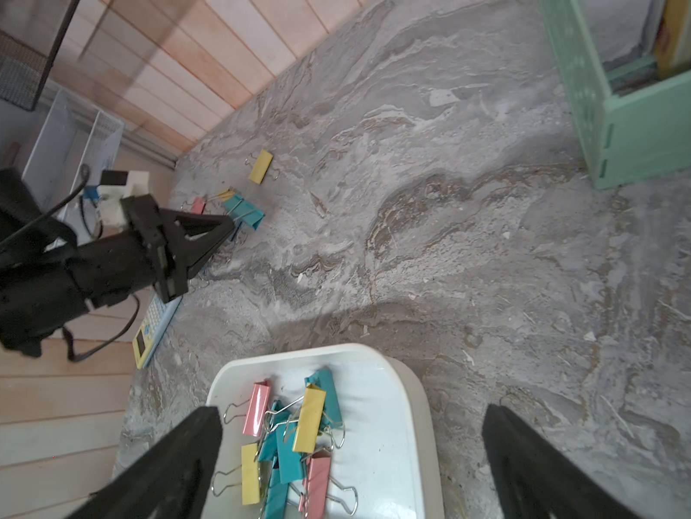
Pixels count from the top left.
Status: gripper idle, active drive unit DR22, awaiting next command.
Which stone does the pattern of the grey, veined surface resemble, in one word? Marble
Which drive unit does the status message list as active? The active drive unit is DR22.
What's the as-the-crow-flies distance from the point at <150, 332> to the point at <309, 420>? No need to be exact. Don't use digits. forty-seven centimetres
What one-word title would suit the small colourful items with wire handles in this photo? Clips
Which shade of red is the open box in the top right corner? It's green, not red.
Depth to the point at <150, 332>, please. No need to be exact. Don't use digits. fifty-nine centimetres
